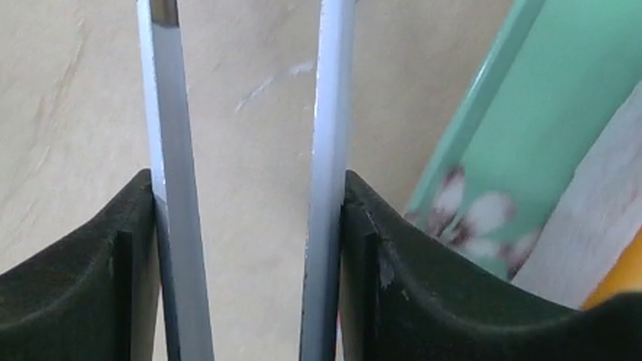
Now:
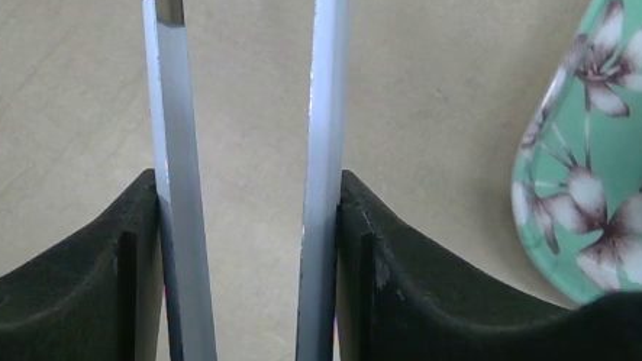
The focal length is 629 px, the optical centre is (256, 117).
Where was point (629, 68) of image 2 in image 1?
[469, 233]
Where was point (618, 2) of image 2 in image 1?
[458, 170]
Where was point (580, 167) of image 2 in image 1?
hidden
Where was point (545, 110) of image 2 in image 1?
hidden
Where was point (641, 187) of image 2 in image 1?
hidden
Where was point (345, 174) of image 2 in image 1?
on the gripper
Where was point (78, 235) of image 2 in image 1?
on the gripper
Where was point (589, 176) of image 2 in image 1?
hidden
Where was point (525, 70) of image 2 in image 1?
hidden
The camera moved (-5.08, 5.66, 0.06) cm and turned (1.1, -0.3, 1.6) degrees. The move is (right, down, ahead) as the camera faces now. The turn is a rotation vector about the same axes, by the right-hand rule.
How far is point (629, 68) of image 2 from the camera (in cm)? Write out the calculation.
Match in image 1: (469, 233)
Lens distortion: small
Corrected for the turn = (469, 233) rotated by (-1.1, 0.3, -1.6) degrees = (477, 240)
Shift in y = 240 − 68 = 172 px
Pixels from centre = 240 − 117 = 123 px
Depth = (focal length × move down − pixels from centre × move ahead) / shift = (629 × 5.66 − 123 × 0.06) / 172 = (3560.14 − 7.38) / 172 = 3552.76 / 172 = 20.7 cm
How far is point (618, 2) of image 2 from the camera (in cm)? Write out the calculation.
Match in image 1: (458, 170)
Lens distortion: small
Corrected for the turn = (458, 170) rotated by (-1.1, 0.3, -1.6) degrees = (464, 177)
Shift in y = 177 − 2 = 175 px
Pixels from centre = 177 − 117 = 60 px
Depth = (focal length × move down − pixels from centre × move ahead) / shift = (629 × 5.66 − 60 × 0.06) / 175 = (3560.14 − 3.6) / 175 = 3556.54 / 175 = 20.3 cm
